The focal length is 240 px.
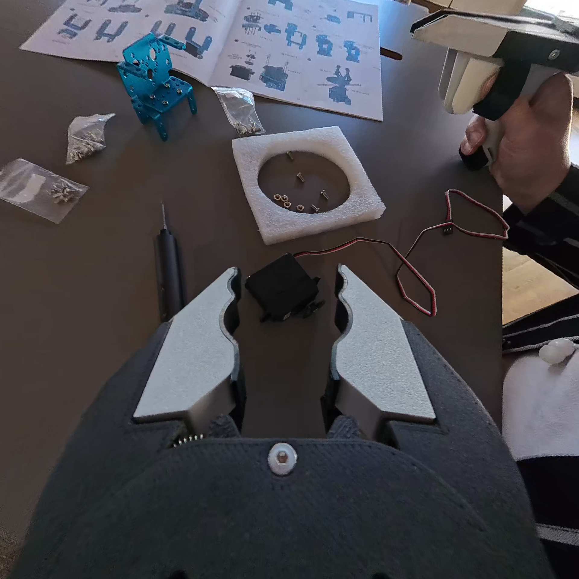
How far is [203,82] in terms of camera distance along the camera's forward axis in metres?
0.28

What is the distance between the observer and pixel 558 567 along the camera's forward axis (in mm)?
124

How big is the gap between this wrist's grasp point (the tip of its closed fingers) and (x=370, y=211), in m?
0.12

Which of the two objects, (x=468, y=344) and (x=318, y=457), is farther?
(x=468, y=344)

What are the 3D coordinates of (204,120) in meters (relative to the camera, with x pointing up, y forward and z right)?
(0.181, 0.260, -0.092)

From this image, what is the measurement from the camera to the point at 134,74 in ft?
0.63

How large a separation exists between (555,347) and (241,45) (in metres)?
0.46

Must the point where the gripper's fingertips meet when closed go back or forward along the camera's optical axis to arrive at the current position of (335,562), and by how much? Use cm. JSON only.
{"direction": "back", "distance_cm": 11.5}

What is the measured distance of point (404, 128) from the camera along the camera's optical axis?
293 millimetres

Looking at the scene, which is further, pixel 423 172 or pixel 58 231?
pixel 423 172

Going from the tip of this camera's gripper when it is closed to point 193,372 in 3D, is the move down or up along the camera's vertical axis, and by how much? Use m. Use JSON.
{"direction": "down", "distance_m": 0.039}

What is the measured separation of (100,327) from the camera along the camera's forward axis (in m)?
0.17

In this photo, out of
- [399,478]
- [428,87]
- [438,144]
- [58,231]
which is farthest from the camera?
[428,87]

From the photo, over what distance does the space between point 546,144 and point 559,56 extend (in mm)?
76

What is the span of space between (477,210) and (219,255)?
0.27m

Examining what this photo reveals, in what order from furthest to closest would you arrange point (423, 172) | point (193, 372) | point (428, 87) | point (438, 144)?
point (428, 87), point (438, 144), point (423, 172), point (193, 372)

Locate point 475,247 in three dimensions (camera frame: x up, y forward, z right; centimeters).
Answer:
(4.1, 23.8, 18.2)

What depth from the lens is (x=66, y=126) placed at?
23.6cm

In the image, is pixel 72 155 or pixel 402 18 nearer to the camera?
pixel 72 155

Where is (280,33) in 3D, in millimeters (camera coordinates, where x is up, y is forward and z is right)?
(352, 335, -12)

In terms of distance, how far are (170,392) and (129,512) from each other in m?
0.03

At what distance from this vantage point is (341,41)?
34.8 centimetres

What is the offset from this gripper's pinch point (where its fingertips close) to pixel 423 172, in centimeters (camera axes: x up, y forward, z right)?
(11.5, 11.6, 14.9)

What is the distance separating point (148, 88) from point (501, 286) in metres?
0.37

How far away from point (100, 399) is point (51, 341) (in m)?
0.15

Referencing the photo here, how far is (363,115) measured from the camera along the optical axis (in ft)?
0.96

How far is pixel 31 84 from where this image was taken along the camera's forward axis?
251 millimetres
